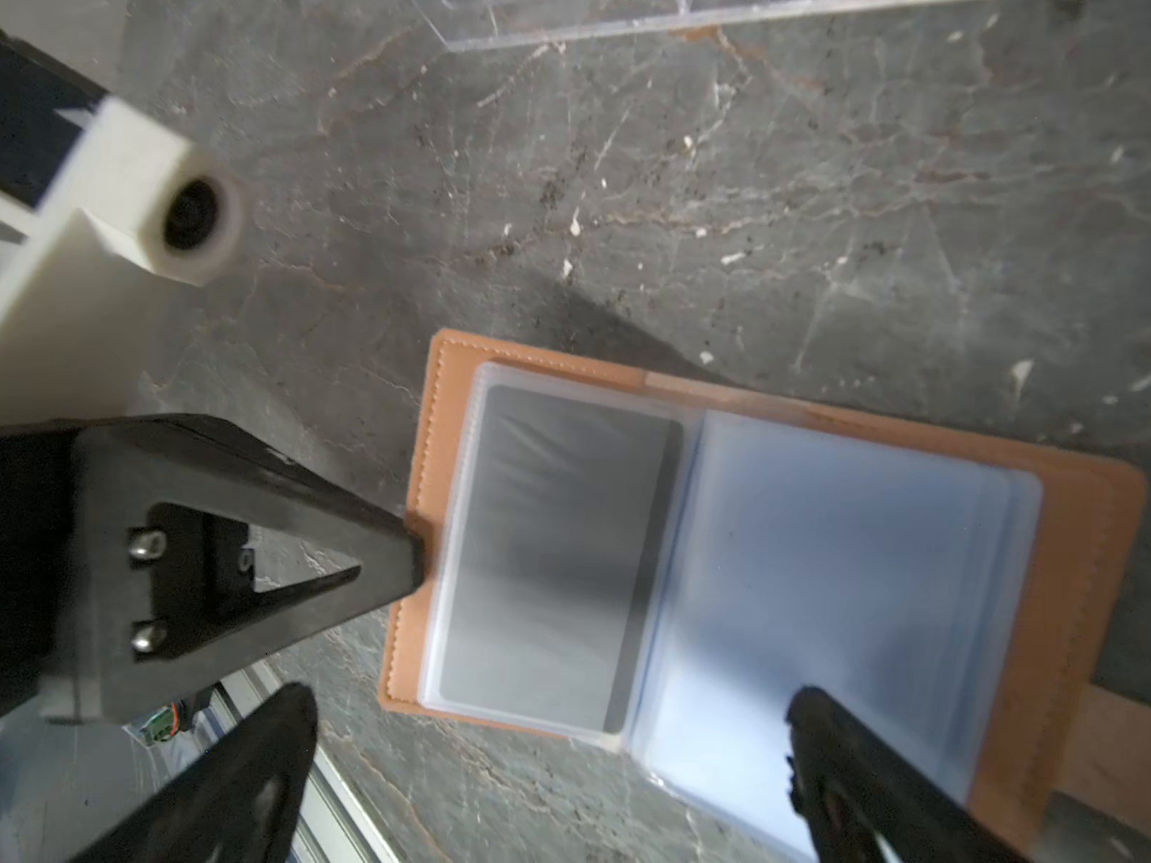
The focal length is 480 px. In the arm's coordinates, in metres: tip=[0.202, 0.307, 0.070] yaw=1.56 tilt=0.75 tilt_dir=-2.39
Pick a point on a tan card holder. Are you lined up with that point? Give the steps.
Tan card holder: pixel (1082, 569)
Going straight down, the gripper lands at: (629, 641)
Offset right in the picture ≈ 0.090 m
Offset up in the picture ≈ 0.025 m
Picture right, in the arm's axes = (cos(yaw), sin(yaw)) = (cos(1.56), sin(1.56)) = (0.011, 1.000)
Picture up, in the arm's axes = (-sin(yaw), cos(yaw)) = (-1.000, 0.011)
Move = offset right × picture right + offset up × picture up = 0.090 × (0.011, 1.000) + 0.025 × (-1.000, 0.011) = (-0.024, 0.090) m
Target = tip + move = (0.202, 0.307) + (-0.024, 0.090) = (0.178, 0.397) m
Length of the move = √((-0.024)² + 0.090²) = 0.093 m
Lined up (within 0.02 m)? 0.093 ≥ 0.02, so no
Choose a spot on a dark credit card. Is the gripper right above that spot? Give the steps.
Dark credit card: pixel (549, 551)
Going straight down, the gripper lands at: (629, 641)
Offset right in the picture ≈ -0.016 m
Offset up in the picture ≈ 0.023 m
Picture right, in the arm's axes = (cos(yaw), sin(yaw)) = (cos(1.56), sin(1.56)) = (0.011, 1.000)
Picture up, in the arm's axes = (-sin(yaw), cos(yaw)) = (-1.000, 0.011)
Move = offset right × picture right + offset up × picture up = -0.016 × (0.011, 1.000) + 0.023 × (-1.000, 0.011) = (-0.023, -0.016) m
Target = tip + move = (0.202, 0.307) + (-0.023, -0.016) = (0.179, 0.291) m
Length of the move = √((-0.023)² + (-0.016)²) = 0.028 m
Lined up (within 0.02 m)? 0.028 ≥ 0.02, so no
